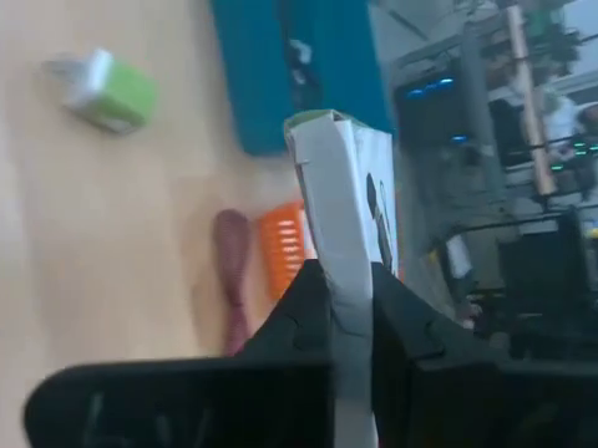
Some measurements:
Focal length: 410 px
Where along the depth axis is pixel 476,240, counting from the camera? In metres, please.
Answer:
approx. 3.275m
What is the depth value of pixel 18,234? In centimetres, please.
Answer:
approx. 21.0cm
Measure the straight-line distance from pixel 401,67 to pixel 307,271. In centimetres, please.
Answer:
approx. 344.2cm
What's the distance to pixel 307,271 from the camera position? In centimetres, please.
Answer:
approx. 9.6cm
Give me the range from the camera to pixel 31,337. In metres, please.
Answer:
approx. 0.209m
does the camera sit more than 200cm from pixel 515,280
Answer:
yep
